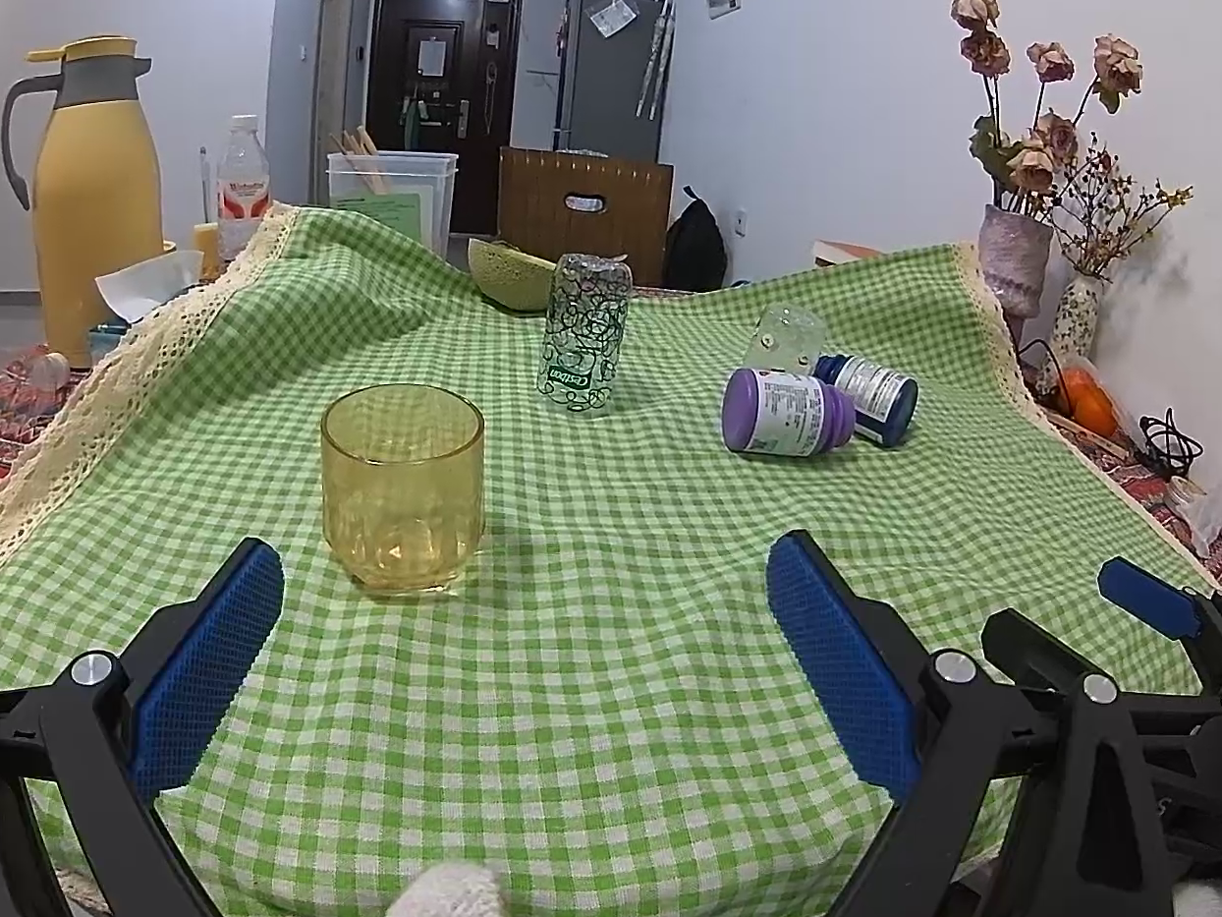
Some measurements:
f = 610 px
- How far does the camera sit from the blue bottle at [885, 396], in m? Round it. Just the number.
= 0.45
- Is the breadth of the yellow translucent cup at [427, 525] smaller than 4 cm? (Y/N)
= N
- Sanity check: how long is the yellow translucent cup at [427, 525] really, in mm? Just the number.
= 105
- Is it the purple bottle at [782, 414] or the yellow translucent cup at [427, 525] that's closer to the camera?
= yellow translucent cup
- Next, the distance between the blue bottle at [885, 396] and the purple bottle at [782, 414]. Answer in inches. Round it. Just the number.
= 5
